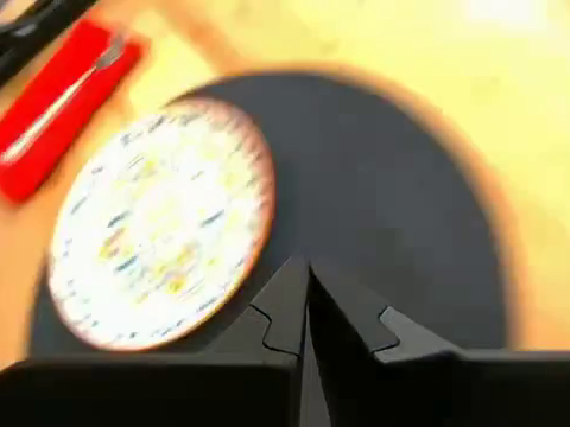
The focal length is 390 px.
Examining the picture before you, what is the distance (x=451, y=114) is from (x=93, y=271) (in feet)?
1.009

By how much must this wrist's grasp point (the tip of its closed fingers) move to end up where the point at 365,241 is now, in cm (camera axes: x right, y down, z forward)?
(4.3, 0.0, 14.6)

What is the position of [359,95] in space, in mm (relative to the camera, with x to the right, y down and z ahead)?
(56, -90, 297)

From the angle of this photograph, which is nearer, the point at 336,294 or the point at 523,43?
the point at 336,294

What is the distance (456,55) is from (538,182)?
0.366ft

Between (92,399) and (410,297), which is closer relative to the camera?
(92,399)

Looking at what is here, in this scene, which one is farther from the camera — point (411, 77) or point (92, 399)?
point (411, 77)

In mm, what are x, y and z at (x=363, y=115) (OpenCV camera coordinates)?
(58, -73, 289)

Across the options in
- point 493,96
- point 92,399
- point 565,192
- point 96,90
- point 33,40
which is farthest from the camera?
point 33,40

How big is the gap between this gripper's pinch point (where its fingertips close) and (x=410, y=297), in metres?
0.143

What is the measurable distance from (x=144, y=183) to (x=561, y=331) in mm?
317

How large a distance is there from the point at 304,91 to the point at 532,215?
0.186 m

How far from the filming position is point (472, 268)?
8.92 inches

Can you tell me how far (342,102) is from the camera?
0.299 meters

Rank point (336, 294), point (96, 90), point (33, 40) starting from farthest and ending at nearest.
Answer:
point (33, 40) → point (96, 90) → point (336, 294)

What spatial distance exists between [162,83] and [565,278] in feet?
1.205

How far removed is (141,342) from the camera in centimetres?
27.0

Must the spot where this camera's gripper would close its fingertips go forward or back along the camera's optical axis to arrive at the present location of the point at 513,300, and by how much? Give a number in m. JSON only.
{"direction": "forward", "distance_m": 0.105}

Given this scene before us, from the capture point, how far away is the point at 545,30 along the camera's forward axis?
26.3cm

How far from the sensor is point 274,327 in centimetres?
6.6

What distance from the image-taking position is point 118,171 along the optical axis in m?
0.362

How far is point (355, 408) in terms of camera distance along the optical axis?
0.066 meters

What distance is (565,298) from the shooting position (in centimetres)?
20.6

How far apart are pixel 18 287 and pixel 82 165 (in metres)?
0.131

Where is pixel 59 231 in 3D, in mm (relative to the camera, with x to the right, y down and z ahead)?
(-210, 17, 356)

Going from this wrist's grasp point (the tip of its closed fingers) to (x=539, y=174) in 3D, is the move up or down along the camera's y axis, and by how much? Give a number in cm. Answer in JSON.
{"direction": "up", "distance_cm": 4.2}

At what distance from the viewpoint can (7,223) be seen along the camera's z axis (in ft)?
1.302
